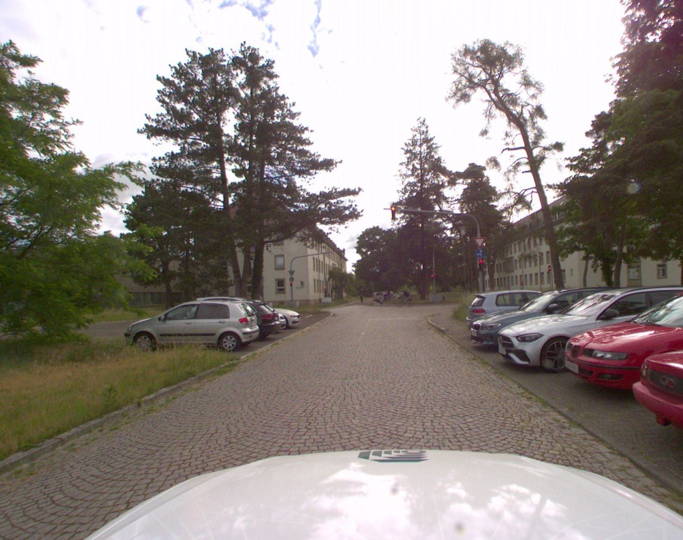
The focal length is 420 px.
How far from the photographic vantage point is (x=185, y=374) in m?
8.54

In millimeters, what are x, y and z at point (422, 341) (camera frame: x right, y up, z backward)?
(2536, -2193, -12528)

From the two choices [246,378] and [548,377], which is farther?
[246,378]

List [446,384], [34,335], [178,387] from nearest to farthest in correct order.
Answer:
[446,384]
[178,387]
[34,335]

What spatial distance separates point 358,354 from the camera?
1047 cm

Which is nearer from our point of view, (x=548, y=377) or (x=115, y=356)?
(x=548, y=377)

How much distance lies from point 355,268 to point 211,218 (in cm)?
4110

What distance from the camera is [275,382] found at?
300 inches

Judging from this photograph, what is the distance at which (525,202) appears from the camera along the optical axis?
2883 cm

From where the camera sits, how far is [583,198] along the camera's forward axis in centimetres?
1363

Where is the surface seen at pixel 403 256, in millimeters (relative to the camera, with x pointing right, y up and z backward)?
(8738, 1858, -56287)

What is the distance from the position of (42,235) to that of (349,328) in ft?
37.3

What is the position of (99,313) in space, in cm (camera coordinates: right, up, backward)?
(-665, -124, -1239)

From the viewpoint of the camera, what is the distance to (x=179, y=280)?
54166mm

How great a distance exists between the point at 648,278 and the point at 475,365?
64.3 m

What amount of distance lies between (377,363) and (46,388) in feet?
19.9

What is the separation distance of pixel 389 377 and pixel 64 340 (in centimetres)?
985

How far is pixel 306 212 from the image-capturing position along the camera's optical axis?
1150 inches

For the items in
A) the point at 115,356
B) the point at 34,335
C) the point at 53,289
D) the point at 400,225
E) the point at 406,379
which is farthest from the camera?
the point at 400,225

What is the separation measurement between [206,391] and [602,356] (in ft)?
20.7

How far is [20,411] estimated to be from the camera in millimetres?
6241

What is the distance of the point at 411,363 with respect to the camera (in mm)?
8740
